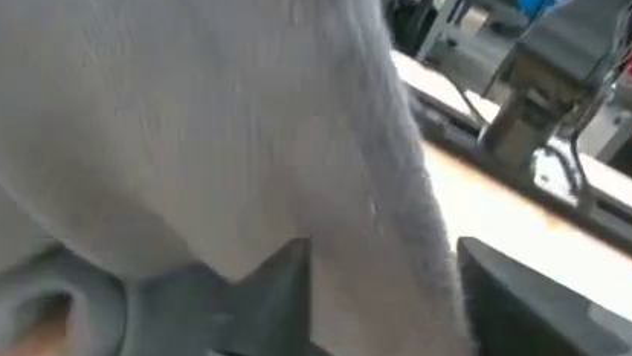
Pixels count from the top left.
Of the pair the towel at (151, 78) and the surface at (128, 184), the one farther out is the surface at (128, 184).
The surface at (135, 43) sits 11 cm from the camera.
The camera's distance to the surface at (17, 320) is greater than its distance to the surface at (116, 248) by 5 cm.
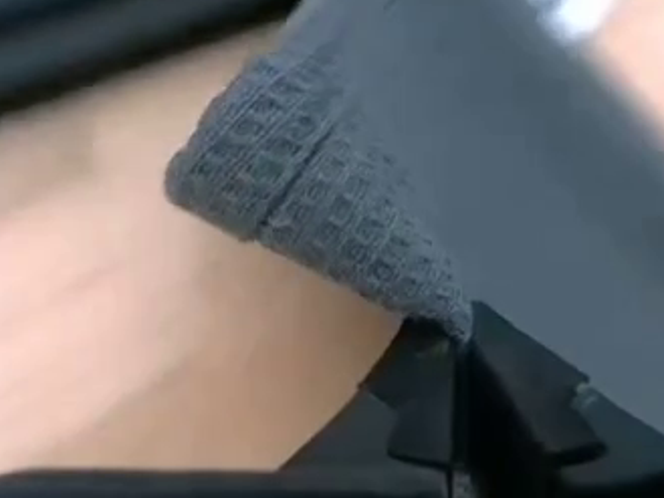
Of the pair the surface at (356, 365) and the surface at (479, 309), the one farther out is the surface at (356, 365).
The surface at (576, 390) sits 7 cm from the camera.
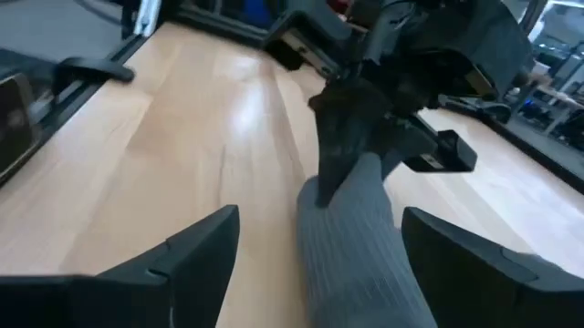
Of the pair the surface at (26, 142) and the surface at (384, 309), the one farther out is the surface at (26, 142).
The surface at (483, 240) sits 8 cm from the camera.
